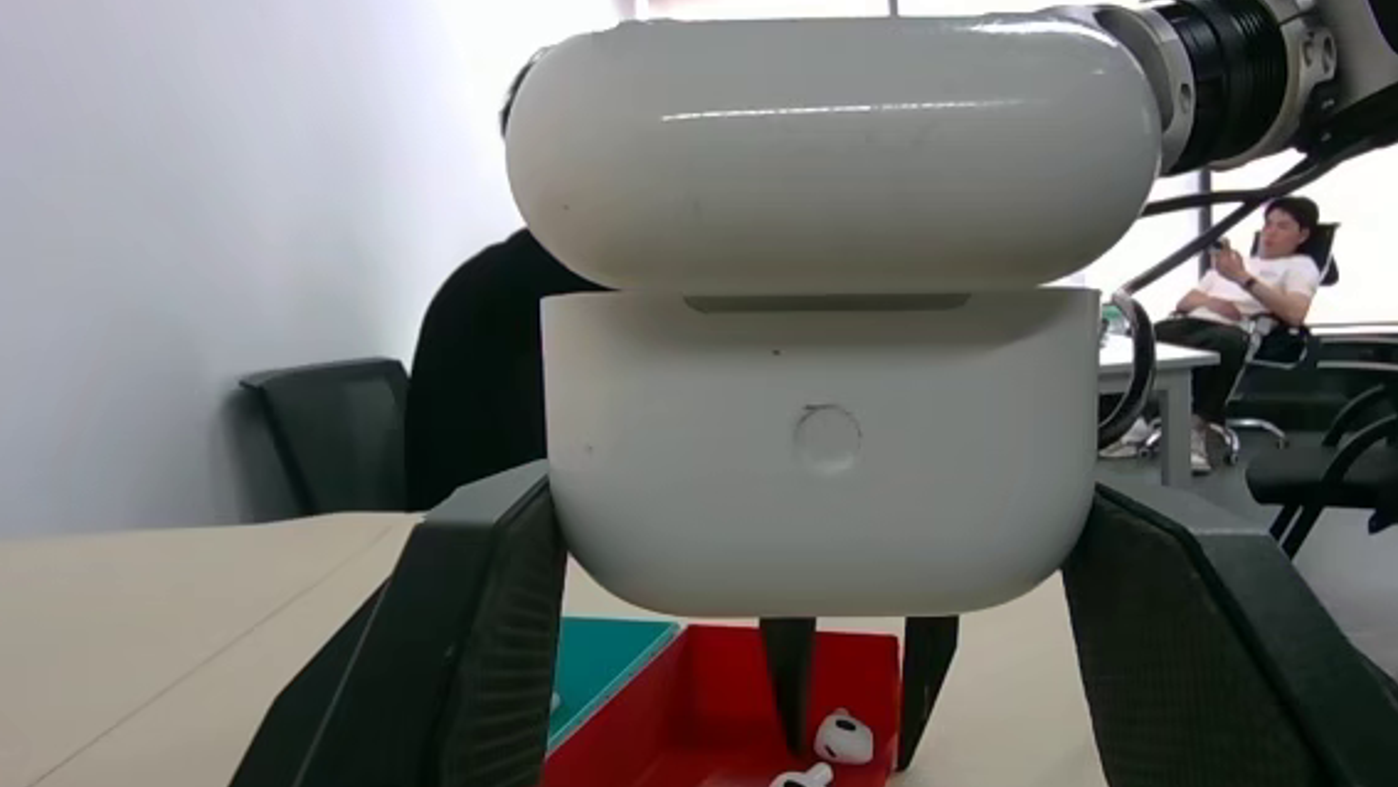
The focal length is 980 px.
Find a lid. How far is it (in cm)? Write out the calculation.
Location: (822, 146)
Edges: (506, 157), (1157, 157)
Size in the image = 1157 - 506 = 651 px
Real size ~ 5.1 cm
Distance from the camera = focal length * real size / size in the image = 980 * 5.1 / 651 = 7.7 cm
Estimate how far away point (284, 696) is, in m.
0.065
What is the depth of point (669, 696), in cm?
33.8
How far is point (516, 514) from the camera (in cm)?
8.2
